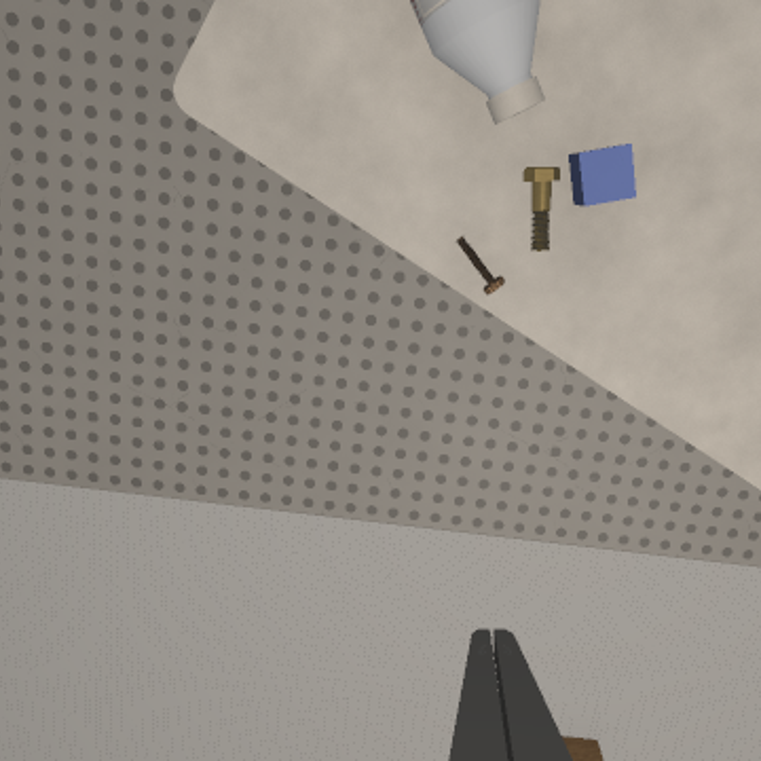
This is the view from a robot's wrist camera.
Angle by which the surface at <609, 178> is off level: 0 deg
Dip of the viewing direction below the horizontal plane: 73 deg
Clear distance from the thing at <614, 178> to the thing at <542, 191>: 0.8 cm
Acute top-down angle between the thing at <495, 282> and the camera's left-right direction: 51 deg
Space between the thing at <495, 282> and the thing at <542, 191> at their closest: 2.4 cm
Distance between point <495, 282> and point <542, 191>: 6.0 cm
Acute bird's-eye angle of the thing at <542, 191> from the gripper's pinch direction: 89 deg
